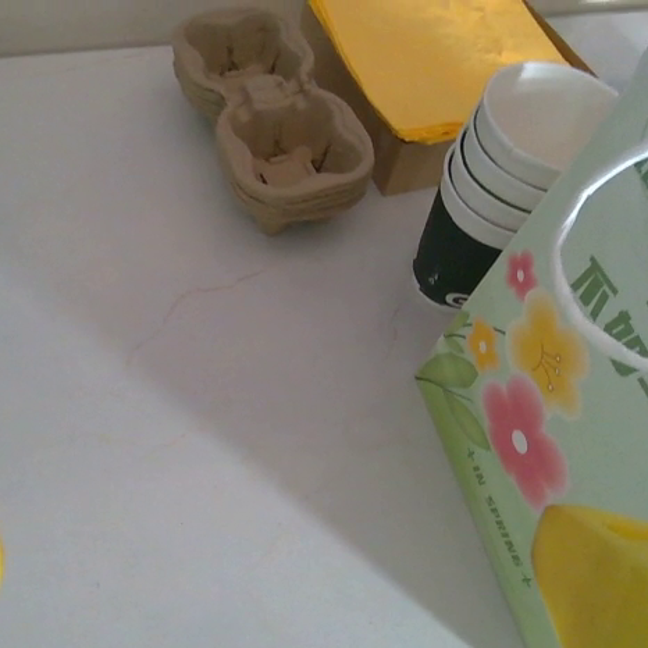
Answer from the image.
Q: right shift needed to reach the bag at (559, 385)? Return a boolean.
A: true
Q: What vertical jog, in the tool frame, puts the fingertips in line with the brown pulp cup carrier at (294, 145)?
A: 1.9 centimetres up
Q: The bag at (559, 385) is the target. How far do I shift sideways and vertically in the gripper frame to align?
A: 12.9 centimetres right, then 5.0 centimetres down
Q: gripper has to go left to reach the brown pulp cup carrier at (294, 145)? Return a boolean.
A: false
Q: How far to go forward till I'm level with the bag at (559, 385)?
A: ~13.4 centimetres
